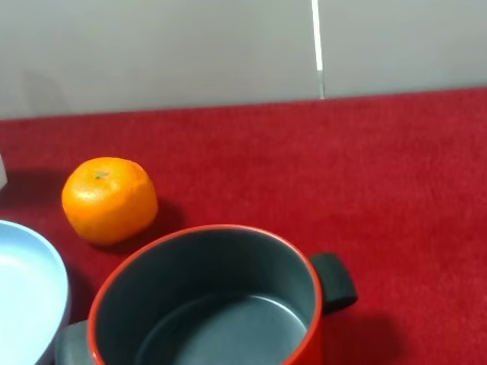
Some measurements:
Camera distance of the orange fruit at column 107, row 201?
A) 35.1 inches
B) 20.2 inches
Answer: B) 20.2 inches
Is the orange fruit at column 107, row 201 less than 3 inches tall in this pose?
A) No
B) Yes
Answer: B) Yes
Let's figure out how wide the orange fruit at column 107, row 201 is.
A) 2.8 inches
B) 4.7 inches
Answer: A) 2.8 inches
